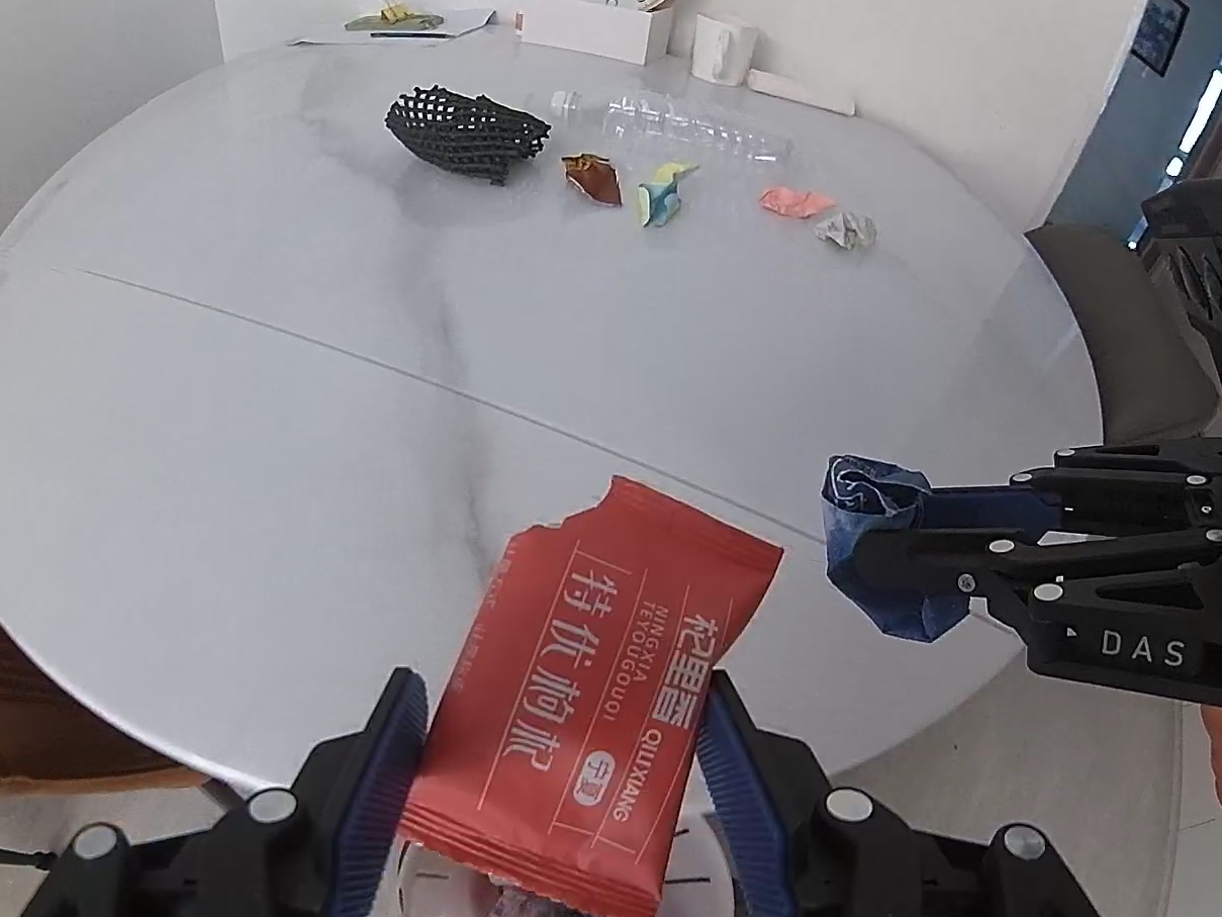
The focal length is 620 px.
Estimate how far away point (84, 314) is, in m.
0.359
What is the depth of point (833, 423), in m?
0.344
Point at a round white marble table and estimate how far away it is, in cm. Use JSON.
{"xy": [264, 386], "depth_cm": 32.6}
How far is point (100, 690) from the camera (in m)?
0.231
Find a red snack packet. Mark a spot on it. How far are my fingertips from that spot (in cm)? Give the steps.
Where the fingertips would meet: pixel (555, 701), depth ≈ 13.1 cm
Red snack packet: pixel (589, 691), depth ≈ 10.4 cm
Forward = object depth - fingertip depth = 10.4 - 13.1 = -2.7 cm
Right of the fingertips ≈ 0.6 cm
Down from the fingertips ≈ -0.9 cm
Distance = sqrt(forward^2 + right^2 + down^2) = sqrt((-2.7)^2 + 0.6^2 + (-0.9)^2) = 2.9 cm
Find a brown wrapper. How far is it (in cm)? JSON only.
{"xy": [592, 178], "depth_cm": 43.9}
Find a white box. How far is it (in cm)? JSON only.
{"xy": [592, 22], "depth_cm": 64.1}
